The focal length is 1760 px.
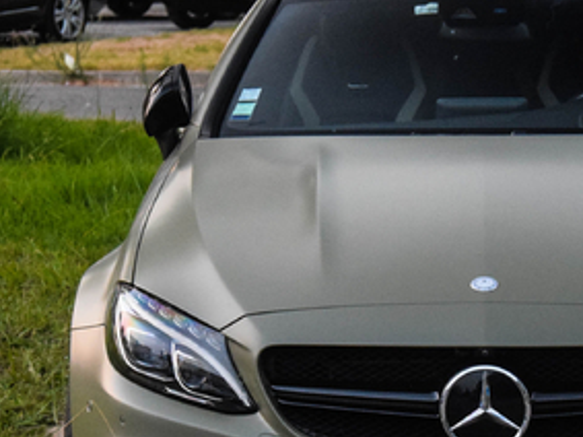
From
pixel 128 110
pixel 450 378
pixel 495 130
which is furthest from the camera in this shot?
pixel 128 110

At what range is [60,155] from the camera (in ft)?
32.3

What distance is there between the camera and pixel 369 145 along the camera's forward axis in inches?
184

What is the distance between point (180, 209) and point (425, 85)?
41.7 inches

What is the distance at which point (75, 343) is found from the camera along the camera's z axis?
4.10 metres

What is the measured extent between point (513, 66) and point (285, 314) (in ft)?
5.49

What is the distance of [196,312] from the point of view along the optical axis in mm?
3823

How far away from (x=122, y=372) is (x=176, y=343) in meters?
0.16

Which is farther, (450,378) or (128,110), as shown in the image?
(128,110)

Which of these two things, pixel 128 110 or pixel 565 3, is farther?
pixel 128 110

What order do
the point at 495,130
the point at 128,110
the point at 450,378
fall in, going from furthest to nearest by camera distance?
the point at 128,110 → the point at 495,130 → the point at 450,378

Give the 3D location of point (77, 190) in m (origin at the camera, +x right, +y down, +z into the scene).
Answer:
(-1.04, -0.13, 8.68)

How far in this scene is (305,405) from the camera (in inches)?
145

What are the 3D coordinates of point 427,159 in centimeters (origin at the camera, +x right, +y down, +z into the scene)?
(35, -15, 451)

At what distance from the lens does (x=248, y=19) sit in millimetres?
5440

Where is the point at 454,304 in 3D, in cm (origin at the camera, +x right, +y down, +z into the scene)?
(34, 18, 372)

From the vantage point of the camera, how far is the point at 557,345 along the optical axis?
3.61m

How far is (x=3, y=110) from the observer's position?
33.1ft

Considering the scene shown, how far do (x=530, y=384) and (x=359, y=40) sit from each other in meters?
1.85

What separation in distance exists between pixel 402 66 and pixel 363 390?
166 centimetres

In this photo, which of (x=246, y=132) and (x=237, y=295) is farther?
(x=246, y=132)

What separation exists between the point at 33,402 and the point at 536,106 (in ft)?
5.78

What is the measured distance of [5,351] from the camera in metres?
6.00
